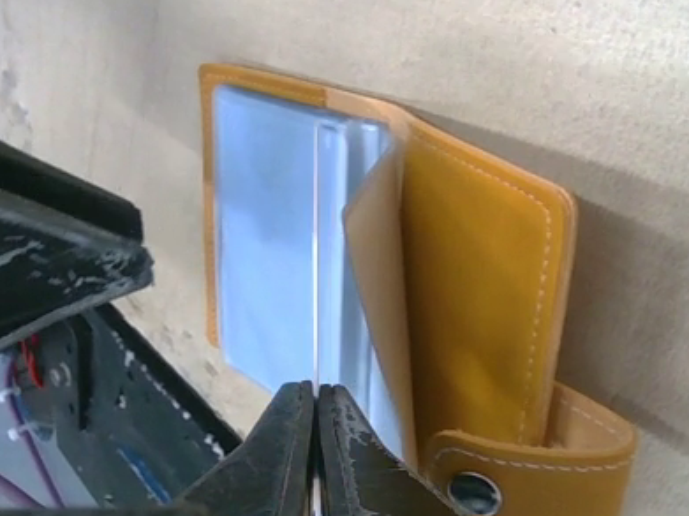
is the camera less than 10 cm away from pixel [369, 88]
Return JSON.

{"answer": false}

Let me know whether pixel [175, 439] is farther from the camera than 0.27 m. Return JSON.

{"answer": true}

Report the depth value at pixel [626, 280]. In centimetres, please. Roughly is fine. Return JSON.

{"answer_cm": 16}

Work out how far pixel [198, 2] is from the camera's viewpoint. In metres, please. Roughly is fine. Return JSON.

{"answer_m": 0.25}

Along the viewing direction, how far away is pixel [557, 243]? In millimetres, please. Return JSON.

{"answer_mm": 153}

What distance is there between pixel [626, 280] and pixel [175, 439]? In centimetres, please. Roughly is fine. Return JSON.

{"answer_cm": 24}

